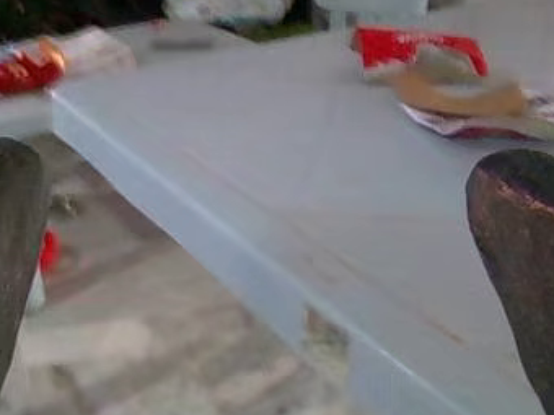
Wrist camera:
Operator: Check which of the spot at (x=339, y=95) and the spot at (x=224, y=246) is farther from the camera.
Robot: spot at (x=339, y=95)
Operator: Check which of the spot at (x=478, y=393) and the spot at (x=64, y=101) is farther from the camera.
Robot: spot at (x=64, y=101)
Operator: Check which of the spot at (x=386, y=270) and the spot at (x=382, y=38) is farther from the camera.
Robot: spot at (x=382, y=38)
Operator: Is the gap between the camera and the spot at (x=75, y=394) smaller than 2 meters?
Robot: yep
